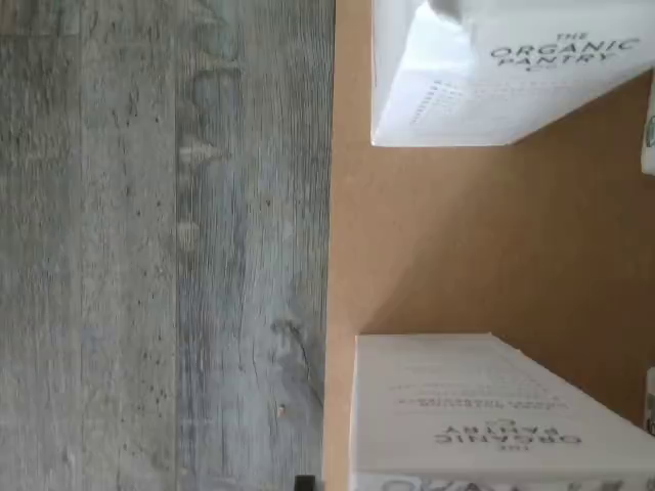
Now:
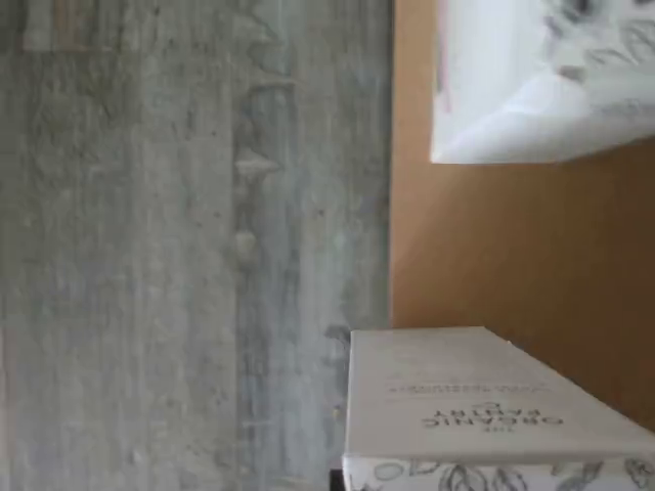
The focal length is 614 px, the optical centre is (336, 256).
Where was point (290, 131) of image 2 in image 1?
[235, 118]
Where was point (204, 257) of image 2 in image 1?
[144, 247]
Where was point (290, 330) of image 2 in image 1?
[233, 325]
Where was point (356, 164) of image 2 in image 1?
[304, 153]
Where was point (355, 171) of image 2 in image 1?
[303, 160]
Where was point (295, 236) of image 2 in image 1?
[240, 227]
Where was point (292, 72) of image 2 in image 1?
[238, 55]
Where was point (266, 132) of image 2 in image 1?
[210, 119]
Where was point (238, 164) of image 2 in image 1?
[182, 151]
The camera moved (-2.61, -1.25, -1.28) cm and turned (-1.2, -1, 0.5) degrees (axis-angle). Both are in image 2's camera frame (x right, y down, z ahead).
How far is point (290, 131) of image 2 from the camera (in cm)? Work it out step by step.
Match in image 1: (235, 118)
Lens distortion: small
With the camera's turn undone = (235, 118) rotated by (1.2, 1, -0.5) degrees = (244, 106)
Shift in x = 244 − 290 = -46 px
Pixels from centre = 244 − 336 = -92 px
Depth = (focal length × move right − pixels from centre × move ahead) ÷ shift = (614 × (-2.61) − (-92) × (-1.28)) ÷ (-46) = (-1602.54 − 117.76) ÷ (-46) = -1720.3 ÷ (-46) = 37.4 cm
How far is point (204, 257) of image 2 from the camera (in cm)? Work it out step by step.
Match in image 1: (144, 247)
Lens distortion: small
With the camera's turn undone = (144, 247) rotated by (1.2, 1, -0.5) degrees = (155, 236)
Shift in x = 155 − 204 = -49 px
Pixels from centre = 155 − 336 = -181 px
Depth = (focal length × move right − pixels from centre × move ahead) ÷ shift = (614 × (-2.61) − (-181) × (-1.28)) ÷ (-49) = (-1602.54 − 231.68) ÷ (-49) = -1834.22 ÷ (-49) = 37.4 cm
